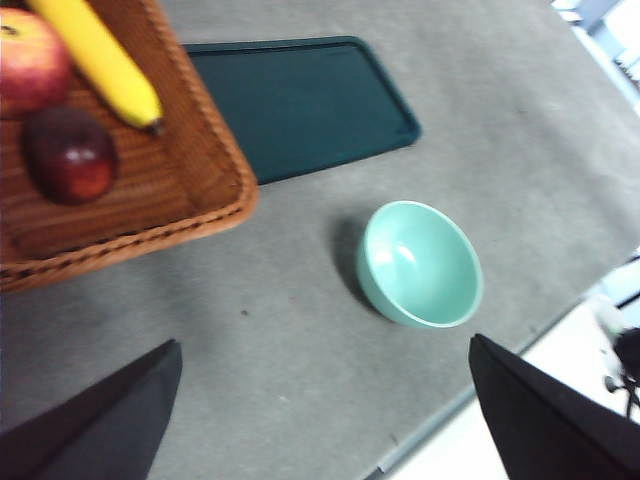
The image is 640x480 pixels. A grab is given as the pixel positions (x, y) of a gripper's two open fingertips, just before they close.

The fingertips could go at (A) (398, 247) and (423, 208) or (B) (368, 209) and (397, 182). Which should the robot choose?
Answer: A

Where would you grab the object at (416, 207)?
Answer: [[373, 204], [386, 245]]

